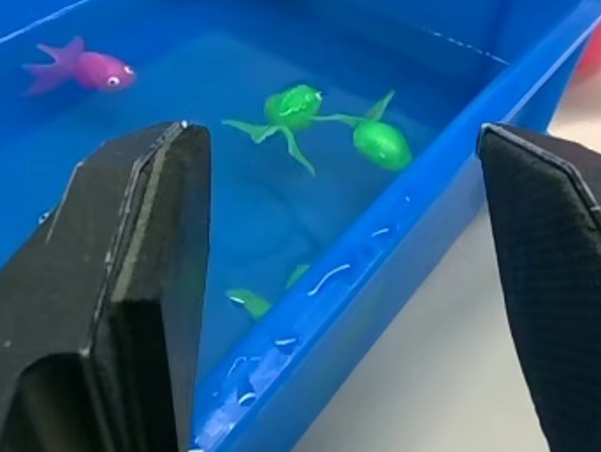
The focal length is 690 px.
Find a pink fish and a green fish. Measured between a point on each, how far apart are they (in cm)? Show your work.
Pink fish: pixel (94, 71), depth ~ 25.6 cm
Green fish: pixel (294, 108), depth ~ 25.7 cm
Gap across the image ~ 7.6 cm
Depth gap = 25.7 - 25.6 = 0.1 cm
Distance = sqrt(gap across the image**2 + depth gap**2) = sqrt(7.6**2 + 0.1**2) = 7.6 cm
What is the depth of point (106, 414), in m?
0.058
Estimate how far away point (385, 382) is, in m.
0.188
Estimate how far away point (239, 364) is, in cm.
11.7
